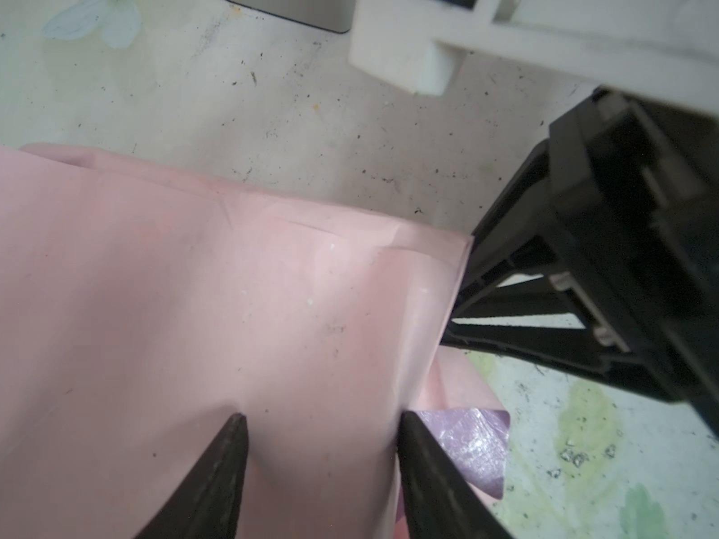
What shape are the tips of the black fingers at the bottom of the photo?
They are narrow and taper towards the end.

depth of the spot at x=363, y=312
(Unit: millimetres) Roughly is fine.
101 mm

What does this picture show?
A robot's black gripper fingers are at a pale pink, folded sheet-like item on a light, speckled surface with faded floral patterns, with other black and white mechanical parts nearby.

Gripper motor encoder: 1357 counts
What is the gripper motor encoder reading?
1357 counts

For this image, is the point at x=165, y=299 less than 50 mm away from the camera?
no

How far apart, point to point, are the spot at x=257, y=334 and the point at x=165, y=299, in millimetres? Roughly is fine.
38 mm

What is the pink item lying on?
It is on a pale, speckled surface with a faded floral pattern.

